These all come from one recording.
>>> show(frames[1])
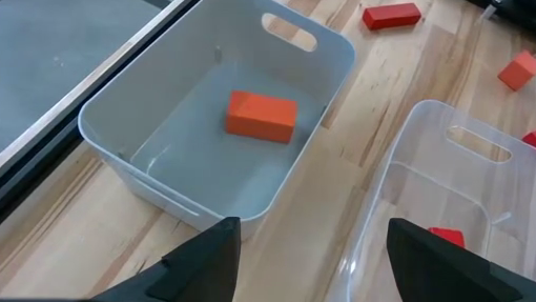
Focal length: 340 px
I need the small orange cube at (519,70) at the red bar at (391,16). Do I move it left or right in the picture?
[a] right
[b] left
[b]
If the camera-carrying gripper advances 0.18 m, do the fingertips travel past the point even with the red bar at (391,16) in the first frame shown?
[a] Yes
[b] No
[b]
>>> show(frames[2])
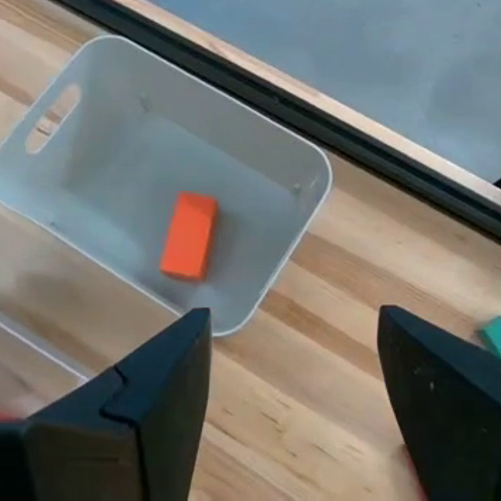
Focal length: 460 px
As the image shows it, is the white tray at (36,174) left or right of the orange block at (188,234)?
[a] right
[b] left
[b]
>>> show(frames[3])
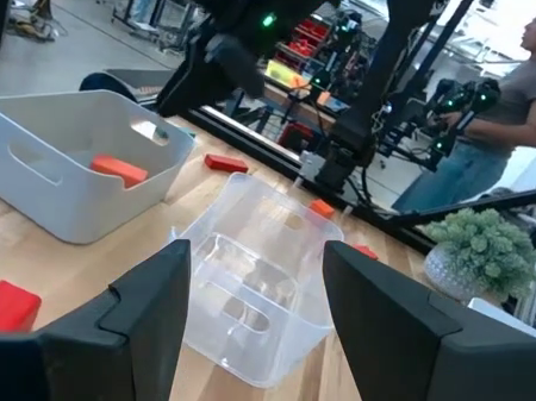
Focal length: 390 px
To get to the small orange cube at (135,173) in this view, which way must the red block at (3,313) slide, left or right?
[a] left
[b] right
[b]
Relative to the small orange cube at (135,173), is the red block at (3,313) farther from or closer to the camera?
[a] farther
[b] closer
[b]
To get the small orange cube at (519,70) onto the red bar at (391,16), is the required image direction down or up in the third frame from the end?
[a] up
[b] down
[a]
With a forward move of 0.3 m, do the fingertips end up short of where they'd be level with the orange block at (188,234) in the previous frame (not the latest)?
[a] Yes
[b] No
[b]
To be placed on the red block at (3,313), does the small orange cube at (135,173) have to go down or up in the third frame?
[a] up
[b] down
[b]
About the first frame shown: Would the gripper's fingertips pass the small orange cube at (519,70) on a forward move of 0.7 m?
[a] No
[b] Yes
[b]
